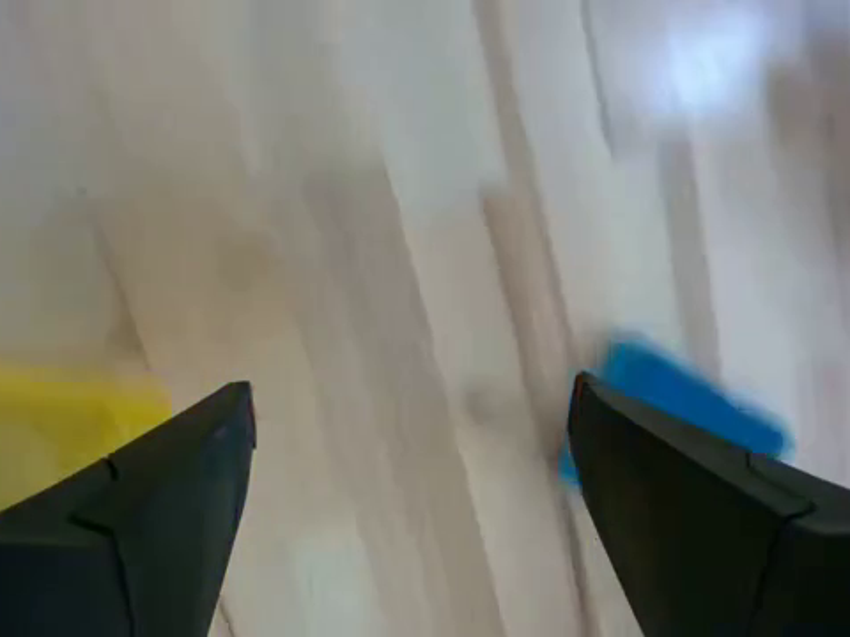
- Does the TCP fall short of the yellow basket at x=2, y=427 after 96 mm along its heading?
- No
- The yellow basket sideways from the fingers: how far?
- I'd say 113 mm left.
- Vertical offset of the yellow basket w.r.t. gripper axis, tool frame.
- 30 mm down in the wrist view.
